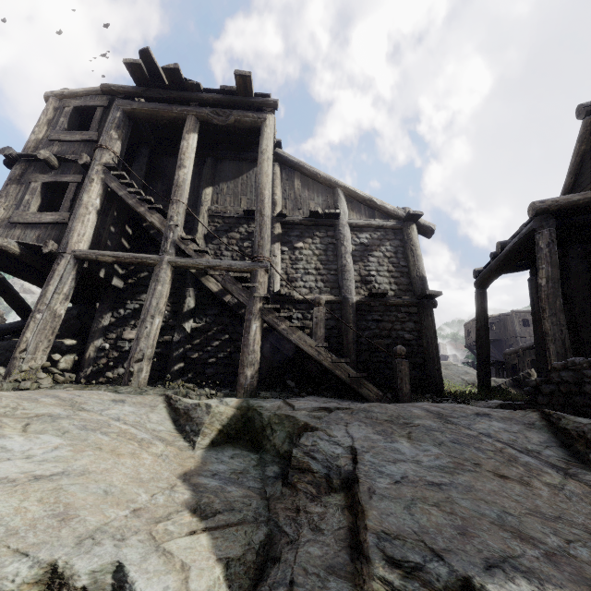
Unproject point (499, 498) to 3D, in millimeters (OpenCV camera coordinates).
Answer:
(1922, 1913, 2789)

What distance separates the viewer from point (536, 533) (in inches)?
96.2

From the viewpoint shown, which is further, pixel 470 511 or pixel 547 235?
pixel 547 235

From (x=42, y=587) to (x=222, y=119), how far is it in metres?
10.1

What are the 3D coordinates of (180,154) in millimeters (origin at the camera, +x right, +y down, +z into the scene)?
(-3231, -3958, 8305)

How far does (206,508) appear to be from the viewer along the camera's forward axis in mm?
3160

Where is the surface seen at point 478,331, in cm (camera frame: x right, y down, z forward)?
(715, 142, 1153)

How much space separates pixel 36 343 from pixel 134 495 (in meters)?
5.29

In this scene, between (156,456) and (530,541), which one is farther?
(156,456)

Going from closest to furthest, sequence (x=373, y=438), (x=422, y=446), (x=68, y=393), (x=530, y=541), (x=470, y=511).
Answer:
(x=530, y=541)
(x=470, y=511)
(x=422, y=446)
(x=373, y=438)
(x=68, y=393)

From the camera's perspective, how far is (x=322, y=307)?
7.01m

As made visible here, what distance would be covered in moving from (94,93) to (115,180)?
3.61m

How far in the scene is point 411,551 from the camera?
243 centimetres

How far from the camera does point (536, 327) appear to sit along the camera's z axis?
11.1m

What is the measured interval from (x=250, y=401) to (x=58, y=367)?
21.1 ft

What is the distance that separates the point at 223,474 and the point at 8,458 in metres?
2.17

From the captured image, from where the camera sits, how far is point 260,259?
23.8 ft

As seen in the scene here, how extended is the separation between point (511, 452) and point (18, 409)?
5.76m

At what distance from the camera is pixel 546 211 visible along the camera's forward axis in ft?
25.9

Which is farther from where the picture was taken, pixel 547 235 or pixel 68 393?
pixel 547 235

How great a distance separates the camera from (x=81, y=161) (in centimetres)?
802

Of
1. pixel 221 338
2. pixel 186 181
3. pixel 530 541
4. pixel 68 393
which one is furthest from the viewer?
pixel 221 338

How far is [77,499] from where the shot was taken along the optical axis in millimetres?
2668
